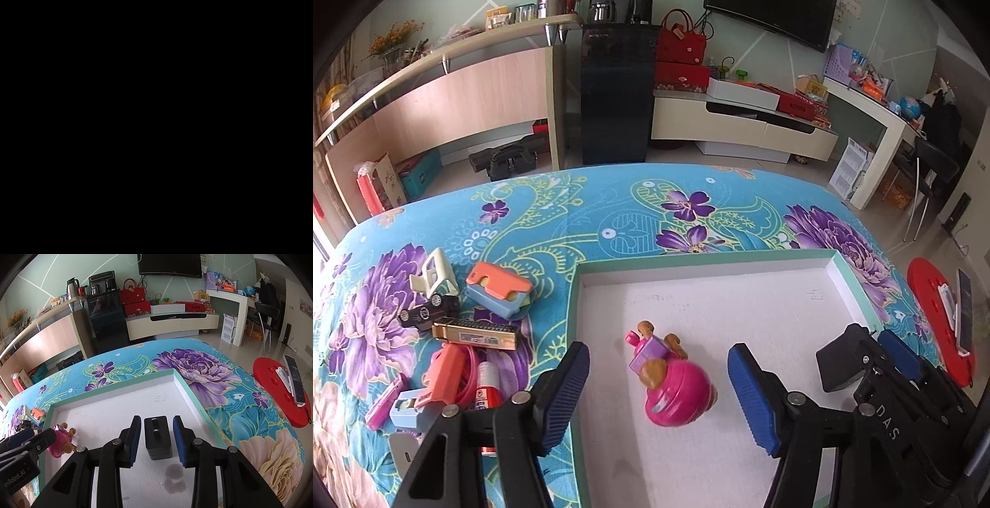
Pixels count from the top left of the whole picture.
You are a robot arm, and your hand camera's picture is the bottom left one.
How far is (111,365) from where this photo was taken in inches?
12.45

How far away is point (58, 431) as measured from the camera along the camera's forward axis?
132mm

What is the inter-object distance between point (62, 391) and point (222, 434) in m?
0.388

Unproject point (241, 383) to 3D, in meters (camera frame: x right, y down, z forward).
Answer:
(0.195, -0.011, 0.223)

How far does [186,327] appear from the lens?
1352 mm

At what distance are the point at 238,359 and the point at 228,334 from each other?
1.526ft

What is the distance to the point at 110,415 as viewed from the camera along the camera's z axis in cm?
20.5

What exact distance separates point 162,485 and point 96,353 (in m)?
1.471

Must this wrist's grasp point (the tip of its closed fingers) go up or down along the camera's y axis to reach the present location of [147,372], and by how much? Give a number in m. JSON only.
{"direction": "up", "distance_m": 0.075}

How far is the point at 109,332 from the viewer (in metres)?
1.071

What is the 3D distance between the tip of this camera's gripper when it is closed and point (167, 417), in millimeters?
67

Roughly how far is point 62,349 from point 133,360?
139.8 cm

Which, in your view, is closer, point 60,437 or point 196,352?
point 60,437

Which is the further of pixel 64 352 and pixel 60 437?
pixel 64 352

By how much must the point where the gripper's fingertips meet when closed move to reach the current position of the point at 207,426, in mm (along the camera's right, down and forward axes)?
(73, 19, 27)

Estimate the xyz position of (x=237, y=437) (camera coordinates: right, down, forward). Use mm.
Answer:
(128, 77, 145)

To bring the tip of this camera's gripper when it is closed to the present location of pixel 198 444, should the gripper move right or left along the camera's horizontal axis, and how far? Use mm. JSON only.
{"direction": "right", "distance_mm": 28}

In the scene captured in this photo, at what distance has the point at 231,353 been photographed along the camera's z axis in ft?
3.915

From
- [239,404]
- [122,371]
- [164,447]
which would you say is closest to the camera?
[164,447]

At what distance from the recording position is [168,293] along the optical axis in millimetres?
1282

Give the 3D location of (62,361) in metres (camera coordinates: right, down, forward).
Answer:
(-1.071, -0.306, 1.043)

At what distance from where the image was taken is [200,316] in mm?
1316

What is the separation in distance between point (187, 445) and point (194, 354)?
0.294m

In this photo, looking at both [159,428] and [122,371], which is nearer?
[159,428]

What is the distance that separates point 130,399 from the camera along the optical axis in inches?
9.02

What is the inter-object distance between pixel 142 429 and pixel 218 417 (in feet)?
0.415

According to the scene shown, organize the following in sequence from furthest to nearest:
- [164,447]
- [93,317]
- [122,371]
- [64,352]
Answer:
[64,352]
[93,317]
[122,371]
[164,447]
